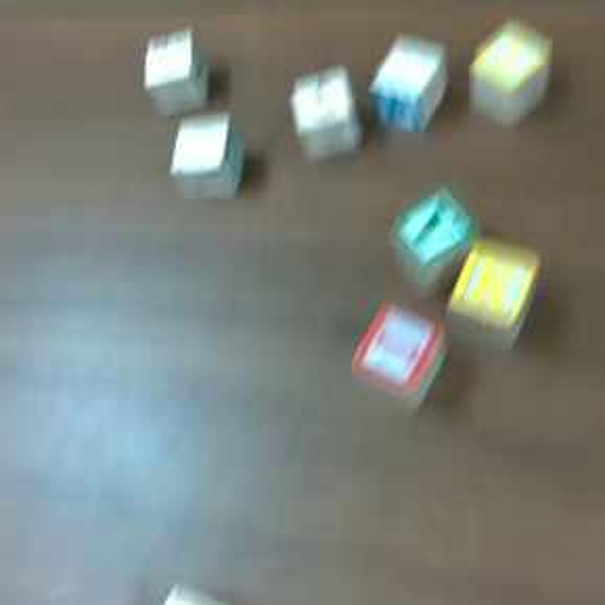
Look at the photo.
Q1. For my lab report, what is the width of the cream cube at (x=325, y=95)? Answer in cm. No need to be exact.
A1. 3 cm

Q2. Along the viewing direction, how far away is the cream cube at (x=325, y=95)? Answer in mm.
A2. 378 mm

